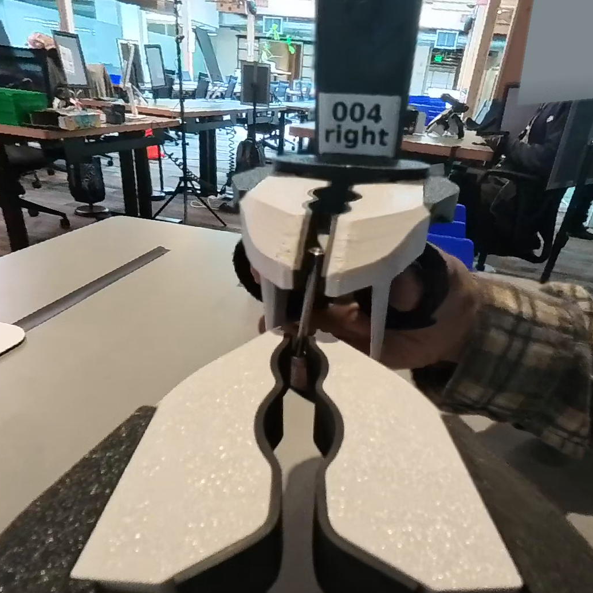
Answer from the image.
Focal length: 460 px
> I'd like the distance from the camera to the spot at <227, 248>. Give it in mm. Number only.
778
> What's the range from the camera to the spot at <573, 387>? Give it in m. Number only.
0.29
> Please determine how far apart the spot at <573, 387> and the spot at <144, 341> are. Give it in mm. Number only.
380
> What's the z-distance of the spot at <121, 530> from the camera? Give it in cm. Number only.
7
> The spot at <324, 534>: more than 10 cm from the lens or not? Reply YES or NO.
NO
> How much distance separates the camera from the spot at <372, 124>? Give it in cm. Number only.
24
